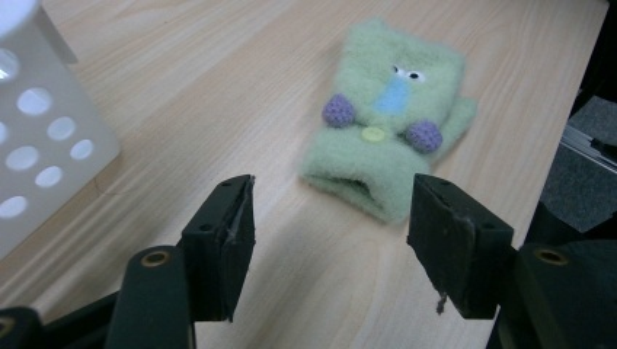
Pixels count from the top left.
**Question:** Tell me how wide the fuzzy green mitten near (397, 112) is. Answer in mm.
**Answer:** Around 70 millimeters

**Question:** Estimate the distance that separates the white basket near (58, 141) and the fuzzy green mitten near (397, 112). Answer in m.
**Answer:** Around 0.143 meters

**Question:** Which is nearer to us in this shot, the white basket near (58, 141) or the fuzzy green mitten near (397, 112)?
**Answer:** The white basket

